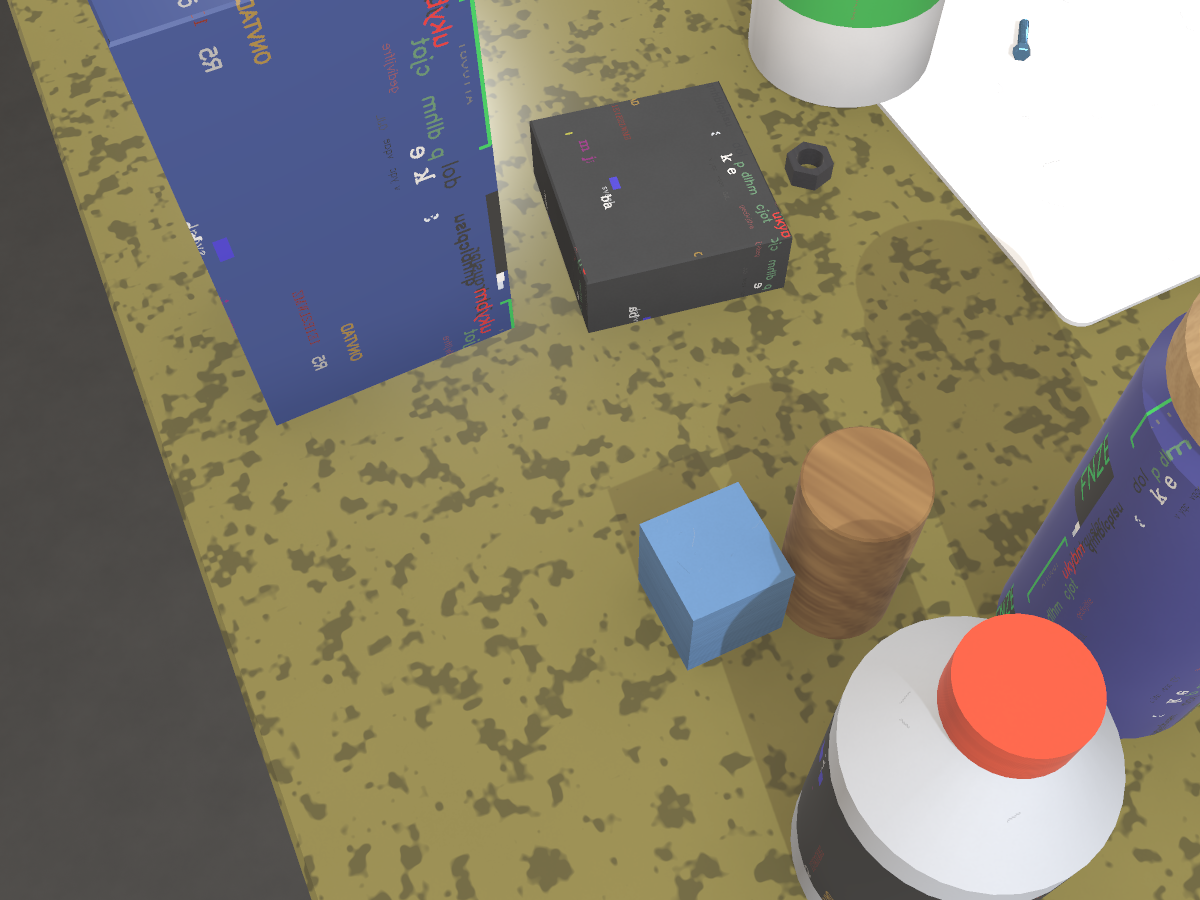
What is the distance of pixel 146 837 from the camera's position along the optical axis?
126.5 centimetres

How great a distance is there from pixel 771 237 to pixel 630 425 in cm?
8.2

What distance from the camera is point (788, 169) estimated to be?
0.49 meters

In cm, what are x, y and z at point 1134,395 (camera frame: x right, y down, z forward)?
(12.0, -1.2, 28.1)

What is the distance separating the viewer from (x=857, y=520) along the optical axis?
334mm

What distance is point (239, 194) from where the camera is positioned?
344 mm

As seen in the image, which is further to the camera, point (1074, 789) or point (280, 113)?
point (280, 113)

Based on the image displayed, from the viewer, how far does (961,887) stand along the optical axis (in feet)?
0.86

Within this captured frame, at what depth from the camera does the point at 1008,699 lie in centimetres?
24.4

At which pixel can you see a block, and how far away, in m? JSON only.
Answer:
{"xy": [713, 575], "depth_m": 0.359}

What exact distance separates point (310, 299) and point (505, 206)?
0.12m

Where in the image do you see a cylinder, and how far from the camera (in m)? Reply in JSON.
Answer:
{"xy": [854, 528], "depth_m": 0.333}

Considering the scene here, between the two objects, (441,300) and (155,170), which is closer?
(441,300)

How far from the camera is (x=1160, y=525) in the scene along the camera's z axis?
0.916 feet

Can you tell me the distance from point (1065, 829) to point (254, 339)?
0.27m

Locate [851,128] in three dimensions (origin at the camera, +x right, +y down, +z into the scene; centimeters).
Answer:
(10.1, -12.9, 50.2)

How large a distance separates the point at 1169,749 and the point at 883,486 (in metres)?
0.12

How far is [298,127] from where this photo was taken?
33.5 cm
